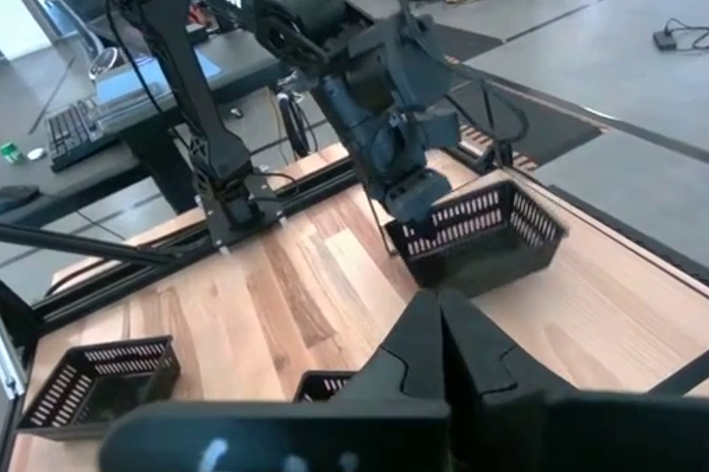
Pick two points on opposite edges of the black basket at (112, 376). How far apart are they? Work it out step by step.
Physical span ≈ 16.5 cm
Opposite edges: (34, 399), (174, 380)
Apparent span = sqrt((174 - 34)^2 + (399 - 380)^2) = 141 px
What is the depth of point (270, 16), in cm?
38.9
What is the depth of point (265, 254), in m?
0.720
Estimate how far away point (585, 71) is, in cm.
279.6
